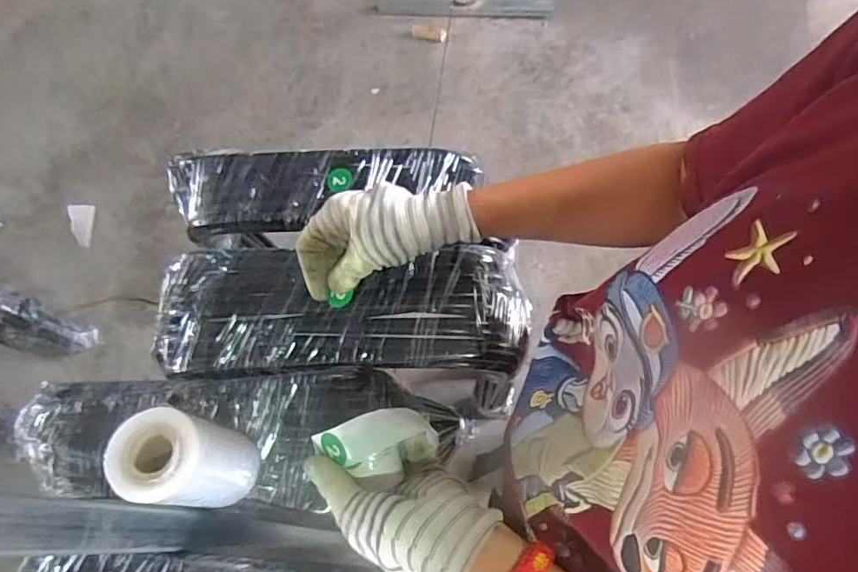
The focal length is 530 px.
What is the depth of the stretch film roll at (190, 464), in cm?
38.9
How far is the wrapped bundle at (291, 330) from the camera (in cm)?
50.0
